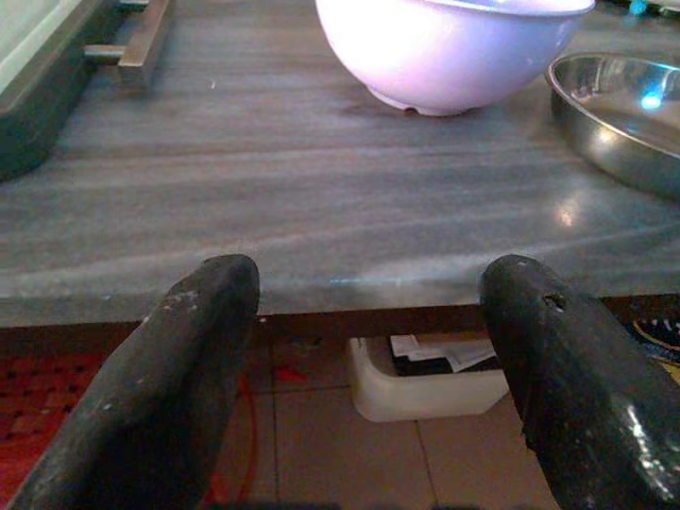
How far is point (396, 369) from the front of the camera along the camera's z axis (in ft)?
2.21

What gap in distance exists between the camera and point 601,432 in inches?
2.29

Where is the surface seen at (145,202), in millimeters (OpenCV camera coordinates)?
(-76, -21, 162)

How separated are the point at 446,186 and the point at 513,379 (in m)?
0.12

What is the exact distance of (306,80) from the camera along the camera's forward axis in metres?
0.25

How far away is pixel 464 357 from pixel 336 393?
32.1cm

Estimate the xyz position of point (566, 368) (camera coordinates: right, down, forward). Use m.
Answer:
(0.034, 0.017, 0.066)

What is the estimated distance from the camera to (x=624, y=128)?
0.837ft

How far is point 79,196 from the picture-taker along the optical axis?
6.29 inches

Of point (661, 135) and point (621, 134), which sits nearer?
point (621, 134)

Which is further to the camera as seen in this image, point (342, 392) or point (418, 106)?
point (342, 392)

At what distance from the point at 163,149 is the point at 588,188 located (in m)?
0.20

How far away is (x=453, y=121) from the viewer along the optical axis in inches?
9.33

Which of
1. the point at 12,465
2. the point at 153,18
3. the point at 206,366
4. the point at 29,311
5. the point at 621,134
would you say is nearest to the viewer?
the point at 206,366

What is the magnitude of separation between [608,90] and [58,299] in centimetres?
30.8

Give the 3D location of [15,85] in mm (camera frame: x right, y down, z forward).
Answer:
(-130, -67, 167)

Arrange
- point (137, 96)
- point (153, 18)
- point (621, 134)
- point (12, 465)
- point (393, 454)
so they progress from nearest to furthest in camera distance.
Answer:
1. point (621, 134)
2. point (137, 96)
3. point (153, 18)
4. point (12, 465)
5. point (393, 454)

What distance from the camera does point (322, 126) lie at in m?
0.22

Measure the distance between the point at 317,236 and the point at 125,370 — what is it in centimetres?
10.5

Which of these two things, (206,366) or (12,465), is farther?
(12,465)

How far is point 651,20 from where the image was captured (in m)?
0.49

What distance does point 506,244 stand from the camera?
0.557ft

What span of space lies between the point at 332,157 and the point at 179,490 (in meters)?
0.16
